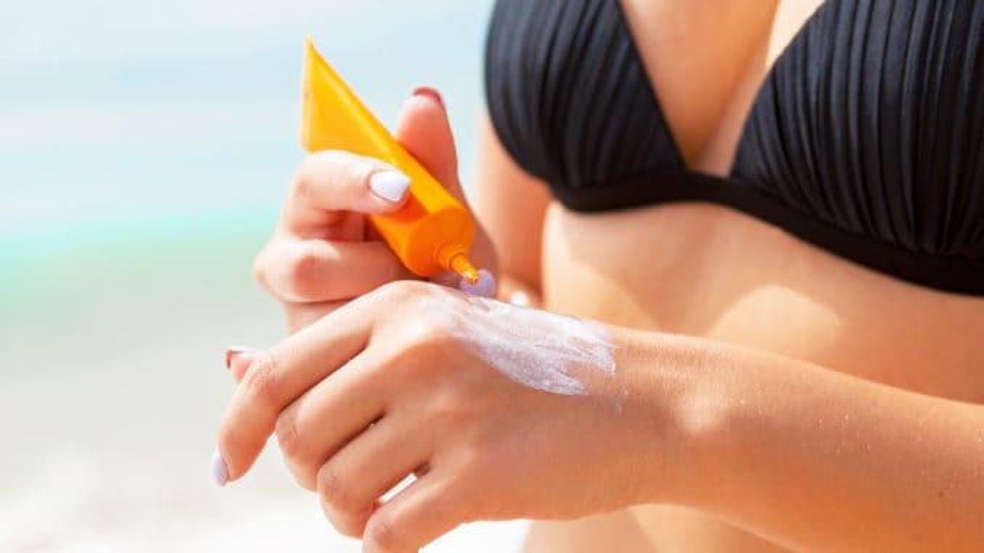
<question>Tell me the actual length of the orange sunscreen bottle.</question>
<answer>Roughly 4.1 inches.</answer>
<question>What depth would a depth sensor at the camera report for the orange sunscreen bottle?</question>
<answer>24.9 inches.</answer>
